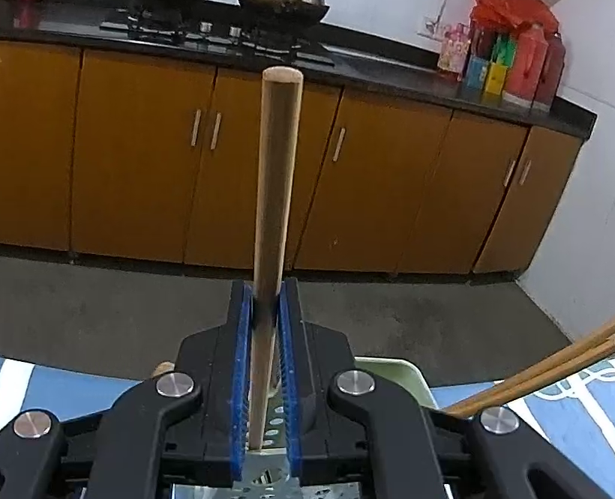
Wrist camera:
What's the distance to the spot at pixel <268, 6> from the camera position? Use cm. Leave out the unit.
132.9
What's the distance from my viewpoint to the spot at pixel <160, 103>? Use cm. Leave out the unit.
119.7
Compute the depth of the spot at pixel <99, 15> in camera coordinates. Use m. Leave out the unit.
1.264
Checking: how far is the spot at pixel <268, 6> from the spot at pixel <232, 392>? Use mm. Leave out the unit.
1488
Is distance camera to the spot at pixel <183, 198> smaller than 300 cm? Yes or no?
yes
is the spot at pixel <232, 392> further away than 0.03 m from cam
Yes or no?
yes
